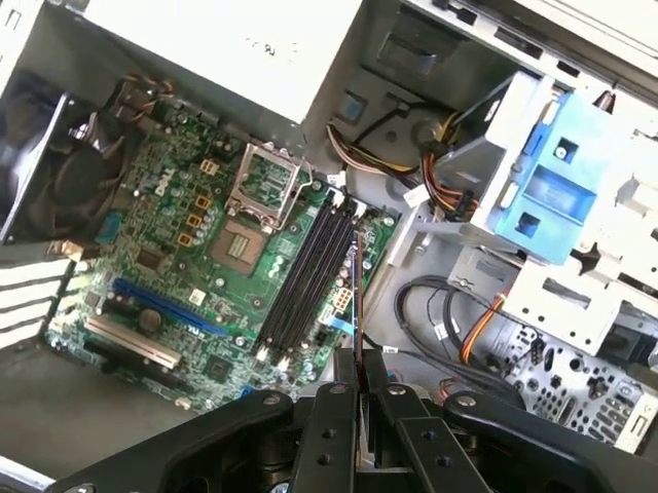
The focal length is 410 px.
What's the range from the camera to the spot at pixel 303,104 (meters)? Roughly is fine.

0.22 m

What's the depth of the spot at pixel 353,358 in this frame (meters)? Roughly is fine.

0.16 m

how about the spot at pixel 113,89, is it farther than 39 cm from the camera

no

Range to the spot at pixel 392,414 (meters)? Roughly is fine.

0.10 m

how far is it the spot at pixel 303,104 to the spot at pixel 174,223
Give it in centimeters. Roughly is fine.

20 cm

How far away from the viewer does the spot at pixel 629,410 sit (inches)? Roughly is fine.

9 in

